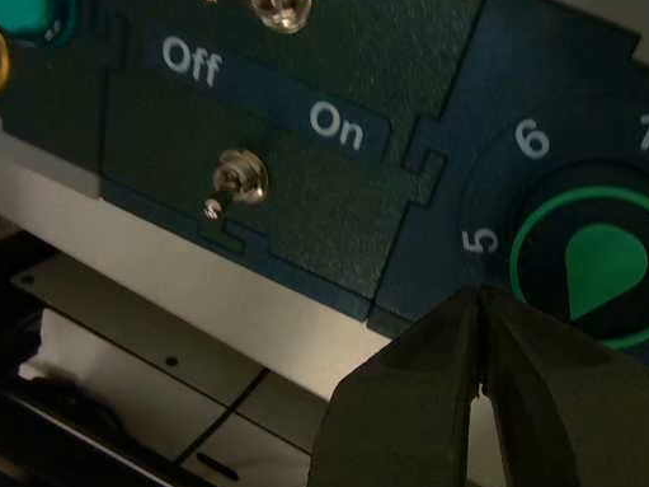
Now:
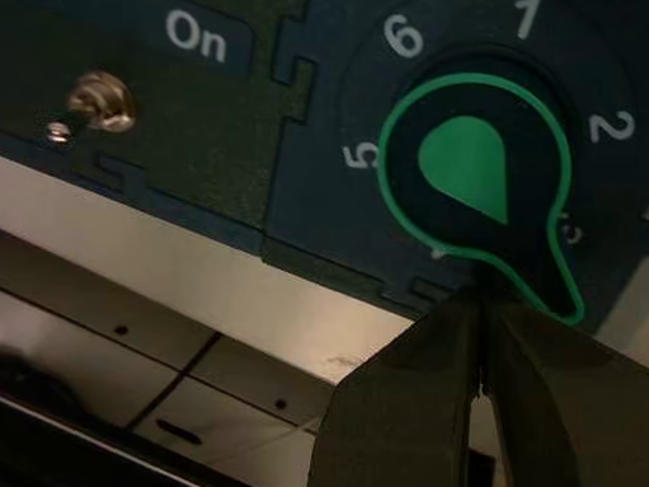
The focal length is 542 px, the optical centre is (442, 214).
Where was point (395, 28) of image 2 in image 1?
[525, 132]
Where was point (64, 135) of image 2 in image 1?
[215, 210]
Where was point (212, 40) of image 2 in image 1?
[351, 129]
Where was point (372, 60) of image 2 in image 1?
[500, 158]
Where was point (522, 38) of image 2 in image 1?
[643, 149]
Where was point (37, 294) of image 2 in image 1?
[96, 322]
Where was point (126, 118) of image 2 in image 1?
[259, 191]
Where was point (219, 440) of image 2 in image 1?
[257, 478]
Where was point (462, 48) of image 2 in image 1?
[586, 154]
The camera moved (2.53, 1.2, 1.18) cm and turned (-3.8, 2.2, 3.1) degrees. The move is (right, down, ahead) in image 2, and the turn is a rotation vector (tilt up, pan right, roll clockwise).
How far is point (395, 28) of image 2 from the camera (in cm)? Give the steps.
Match in image 1: (525, 132)
Lens distortion: small
With the camera's turn undone = (525, 132) rotated by (3.8, -2.2, -3.1) degrees = (499, 91)
Shift in x = 499 - 395 = 104 px
Pixels from centre = 499 - 442 = 57 px
Depth = (focal length * move right - pixels from centre * move ahead) / shift = (542 * 2.53 - 57 * 1.18) / 104 = (1371.26 - 67.26) / 104 = 1304 / 104 = 12.5 cm
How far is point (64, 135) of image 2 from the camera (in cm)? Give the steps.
Match in image 1: (215, 210)
Lens distortion: small
With the camera's turn undone = (215, 210) rotated by (3.8, -2.2, -3.1) degrees = (189, 187)
Shift in x = 189 - 64 = 125 px
Pixels from centre = 189 - 442 = -253 px
Depth = (focal length * move right - pixels from centre * move ahead) / shift = (542 * 2.53 - (-253) * 1.18) / 125 = (1371.26 - (-298.54)) / 125 = 1669.8 / 125 = 13.4 cm
